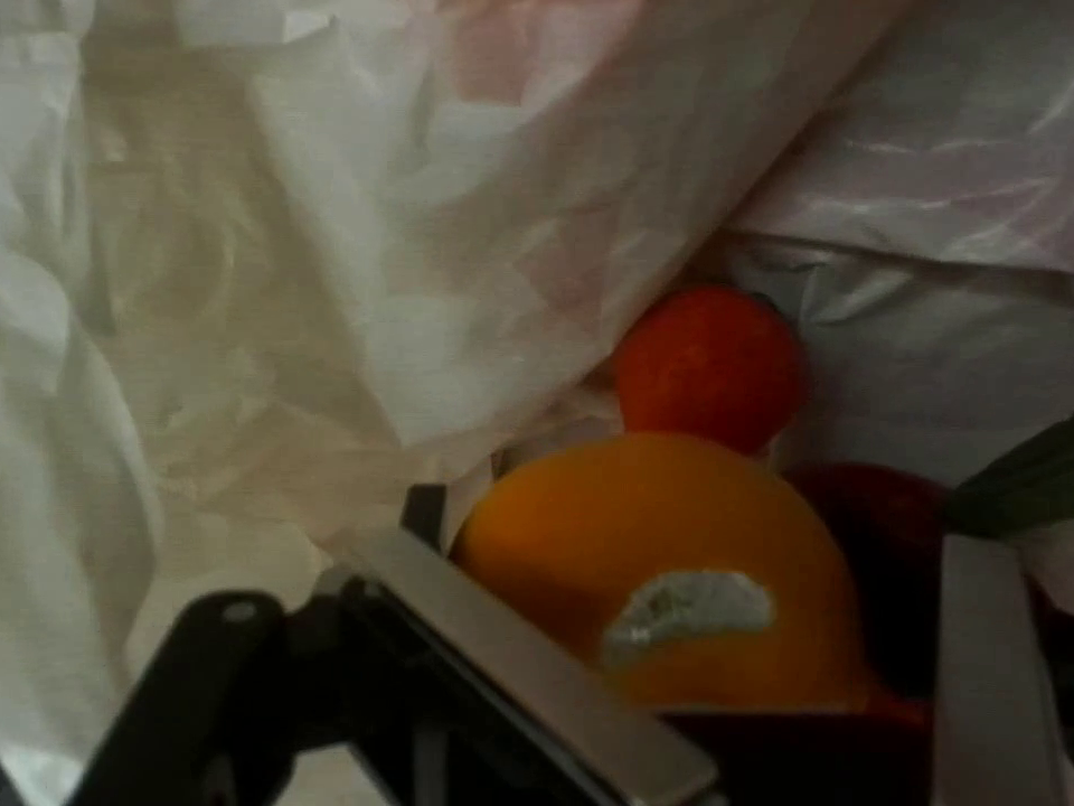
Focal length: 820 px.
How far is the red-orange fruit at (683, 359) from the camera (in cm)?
19.6
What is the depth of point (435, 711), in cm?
9.6
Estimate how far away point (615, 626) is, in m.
0.119
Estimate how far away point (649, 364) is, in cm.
20.0
